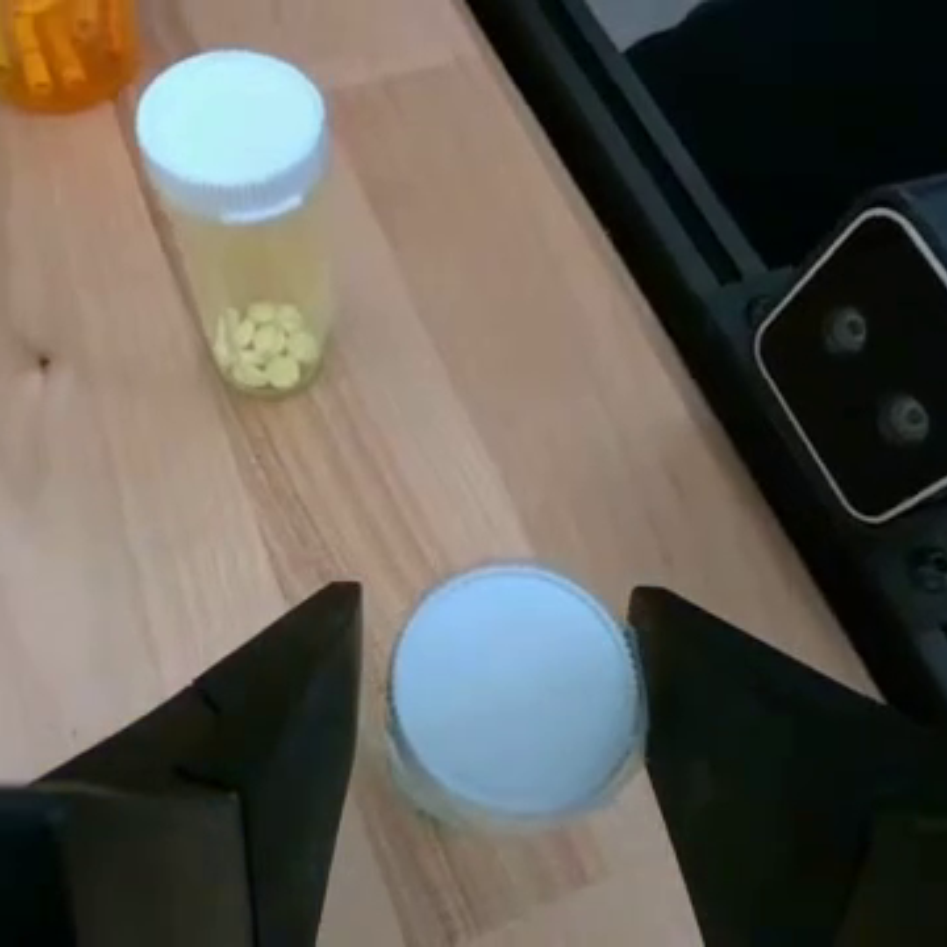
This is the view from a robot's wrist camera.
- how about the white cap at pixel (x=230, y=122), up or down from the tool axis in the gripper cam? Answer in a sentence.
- Per the wrist feed, pointing the jaws at the white cap at pixel (x=230, y=122) needs a move up.
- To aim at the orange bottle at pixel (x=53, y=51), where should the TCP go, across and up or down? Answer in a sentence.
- For the TCP to aim directly at the orange bottle at pixel (x=53, y=51), the required in-plane correction is 9.3 centimetres left and 8.2 centimetres up.
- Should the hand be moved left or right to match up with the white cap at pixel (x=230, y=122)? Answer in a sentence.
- To line up with the white cap at pixel (x=230, y=122), the gripper must shift left.
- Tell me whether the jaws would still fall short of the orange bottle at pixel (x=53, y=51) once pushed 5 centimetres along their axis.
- yes
